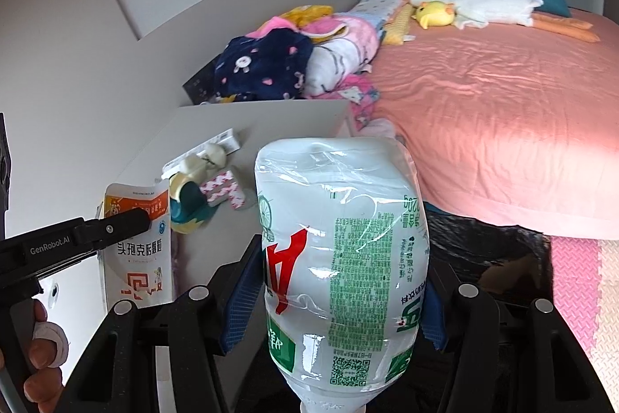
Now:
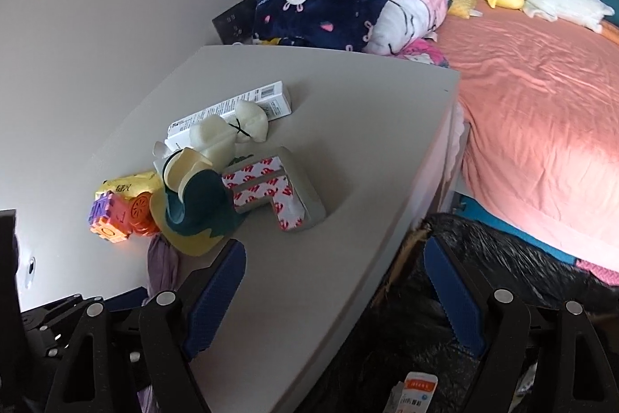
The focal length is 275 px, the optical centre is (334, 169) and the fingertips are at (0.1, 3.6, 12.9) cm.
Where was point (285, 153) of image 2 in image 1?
[234, 169]
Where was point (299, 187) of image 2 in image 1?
[241, 184]
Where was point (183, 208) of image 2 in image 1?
[179, 206]
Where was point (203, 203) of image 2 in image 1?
[190, 204]
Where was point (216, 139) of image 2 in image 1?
[195, 167]
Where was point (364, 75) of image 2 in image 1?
[289, 116]
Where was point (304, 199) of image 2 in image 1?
[244, 190]
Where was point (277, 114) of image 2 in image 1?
[231, 149]
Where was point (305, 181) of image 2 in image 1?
[247, 183]
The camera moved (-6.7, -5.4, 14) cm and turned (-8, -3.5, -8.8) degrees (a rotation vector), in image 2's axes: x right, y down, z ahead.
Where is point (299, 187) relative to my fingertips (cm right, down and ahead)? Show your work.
Match in image 1: (241, 184)
Lens distortion: small
Without the rotation = (241, 184) rotated by (8, 3.5, 8.8) degrees = (261, 133)
Parallax in y = 133 - 187 = -54 px
Pixels from centre = 133 - 169 = -36 px
Depth = (focal length × move down - pixels from centre × move ahead) / parallax = (275 × (-5.4) - (-36) × 14) / (-54) = (-1485 - (-504)) / (-54) = -981 / (-54) = 18.2 cm
Right of the camera = (x - centre x) × depth / focal length = (299 - 334) × 18.2 / 275 = -2.3 cm
Down from the camera = (y - centre y) × depth / focal length = (187 - 169) × 18.2 / 275 = 1.2 cm
Offset = (right, down, depth) - fingertips = (-2.3, 1.2, 18.2) - (0.1, 3.6, 12.9) = (-2.4, -2.4, 5.3) cm
Between the fingers? no
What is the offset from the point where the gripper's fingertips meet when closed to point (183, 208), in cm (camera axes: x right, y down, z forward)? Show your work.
Match in image 1: (179, 206)
Lens distortion: significant, but it mostly cancels in the depth
Without the rotation = (179, 206) rotated by (8, 3.5, 8.8) degrees = (200, 145)
Parallax in y = 145 - 208 = -63 px
Pixels from centre = 145 - 169 = -24 px
Depth = (focal length × move down - pixels from centre × move ahead) / parallax = (275 × (-5.4) - (-24) × 14) / (-63) = (-1485 - (-336)) / (-63) = -1149 / (-63) = 18.2 cm
Right of the camera ≈ -11.3 cm
Down from the camera ≈ 2.9 cm
Offset = (right, down, depth) - fingertips = (-11.3, 2.9, 18.2) - (0.1, 3.6, 12.9) = (-11.4, -0.7, 5.3) cm
Between the fingers? no
